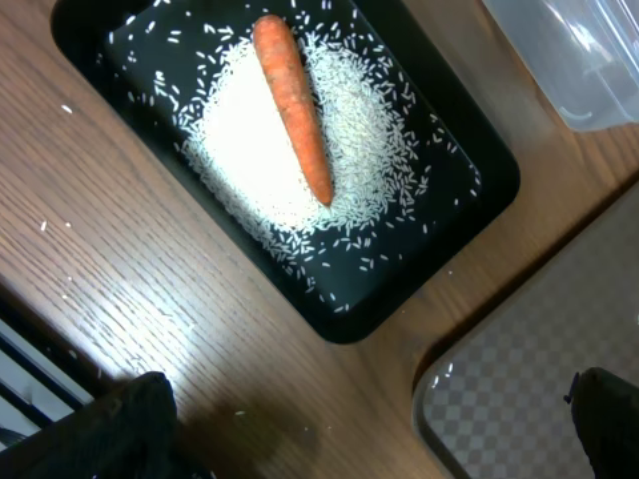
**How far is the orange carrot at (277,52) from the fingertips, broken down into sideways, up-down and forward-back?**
6.1 cm to the left; 5.9 cm up; 23.4 cm forward

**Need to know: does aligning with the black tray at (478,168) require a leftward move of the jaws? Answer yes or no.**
no

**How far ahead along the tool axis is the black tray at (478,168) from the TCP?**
~26.3 cm

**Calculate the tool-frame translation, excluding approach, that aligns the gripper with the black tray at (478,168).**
8.5 cm to the right; 2.7 cm down

